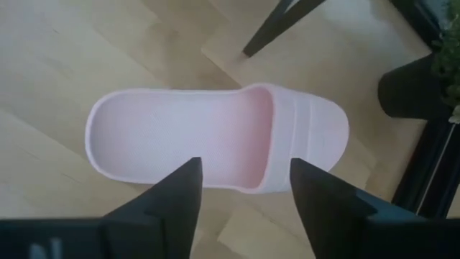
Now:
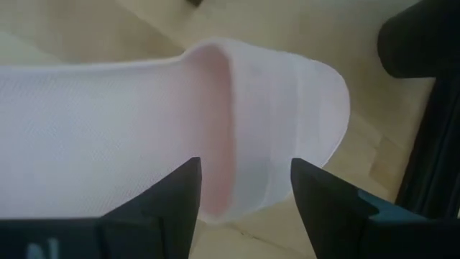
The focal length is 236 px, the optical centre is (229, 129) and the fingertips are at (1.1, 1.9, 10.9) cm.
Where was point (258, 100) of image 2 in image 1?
[288, 122]
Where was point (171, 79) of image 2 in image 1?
[231, 104]
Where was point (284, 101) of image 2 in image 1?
[303, 124]
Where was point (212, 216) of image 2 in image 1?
[247, 188]
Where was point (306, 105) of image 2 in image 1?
[318, 128]
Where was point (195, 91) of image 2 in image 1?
[246, 113]
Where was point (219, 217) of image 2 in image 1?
[253, 189]
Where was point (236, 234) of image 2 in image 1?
[258, 214]
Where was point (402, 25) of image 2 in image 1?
[396, 79]
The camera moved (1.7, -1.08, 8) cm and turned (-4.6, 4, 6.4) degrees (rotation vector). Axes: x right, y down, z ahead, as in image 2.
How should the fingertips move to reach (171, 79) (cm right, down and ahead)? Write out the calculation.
In image 1: (231, 104)
Lens distortion: small
With the camera's turn undone = (231, 104) rotated by (4.6, -4, -6.4) degrees = (211, 85)
Parallax in x = 211 - 171 = 40 px
Pixels from centre = 211 - 229 = -18 px
Depth = (focal length × move right - pixels from centre × move ahead) / parallax = (236 × 1.7 - (-18) × 8) / 40 = (401.2 - (-144)) / 40 = 545.2 / 40 = 13.6 cm
Right of the camera = (x - centre x) × depth / focal length = (171 - 229) × 13.6 / 236 = -3.3 cm
Down from the camera = (y - centre y) × depth / focal length = (79 - 129) × 13.6 / 236 = -2.9 cm
Offset = (right, down, depth) - fingertips = (-3.3, -2.9, 13.6) - (1.1, 1.9, 10.9) = (-4.4, -4.8, 2.7) cm
Is that point where the fingertips would close? no
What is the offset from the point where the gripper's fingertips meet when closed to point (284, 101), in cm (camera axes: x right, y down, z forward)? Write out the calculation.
In image 1: (303, 124)
Lens distortion: small
With the camera's turn undone = (303, 124) rotated by (4.6, -4, -6.4) degrees = (284, 98)
Parallax in y = 98 - 101 = -3 px, too small to triangulate
Estimated depth ≈ 11.9 cm
Right of the camera = (x - centre x) × depth / focal length = (284 - 229) × 11.9 / 236 = 2.8 cm
Down from the camera = (y - centre y) × depth / focal length = (101 - 129) × 11.9 / 236 = -1.4 cm
Offset = (right, down, depth) - fingertips = (2.8, -1.4, 11.9) - (1.1, 1.9, 10.9) = (1.7, -3.3, 1.0) cm
Is that point where the fingertips would close? no
